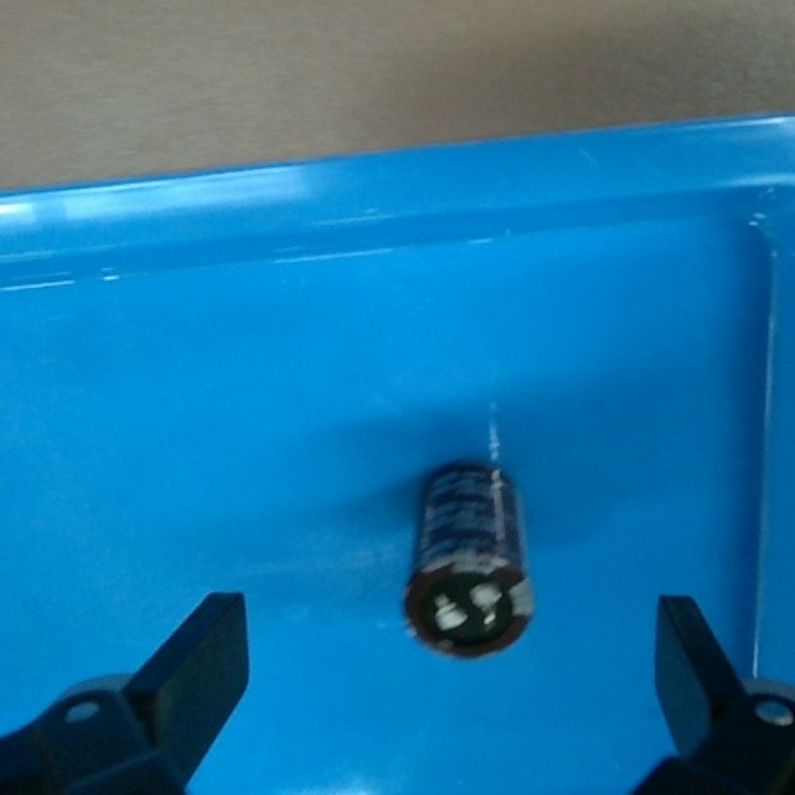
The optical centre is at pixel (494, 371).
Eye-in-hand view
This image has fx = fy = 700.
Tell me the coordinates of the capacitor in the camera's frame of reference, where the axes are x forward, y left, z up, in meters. (0.156, 0.005, -0.043)
